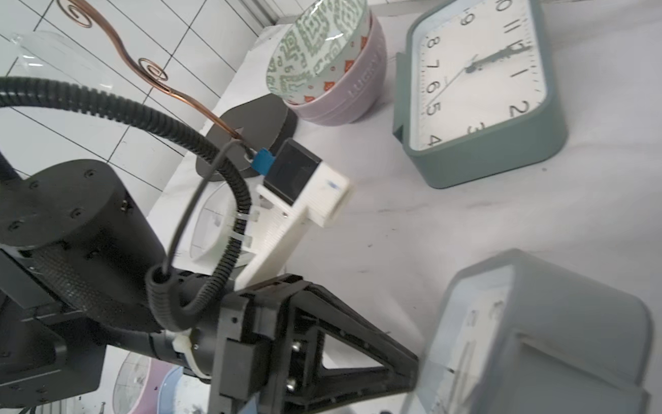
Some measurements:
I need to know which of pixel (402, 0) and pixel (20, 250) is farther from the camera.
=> Looks like pixel (402, 0).
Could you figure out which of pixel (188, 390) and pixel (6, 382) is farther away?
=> Pixel (188, 390) is farther.
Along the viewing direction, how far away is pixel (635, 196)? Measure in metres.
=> Looks like 0.191 m.
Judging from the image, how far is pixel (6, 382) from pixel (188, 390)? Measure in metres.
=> ~0.137 m
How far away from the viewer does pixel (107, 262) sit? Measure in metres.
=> The depth is 0.168 m.
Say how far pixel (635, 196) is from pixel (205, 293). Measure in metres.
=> Approximately 0.242 m.
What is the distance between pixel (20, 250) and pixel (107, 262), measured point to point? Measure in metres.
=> About 0.033 m, straight-line.
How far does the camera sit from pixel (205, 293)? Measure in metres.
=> About 0.183 m from the camera.
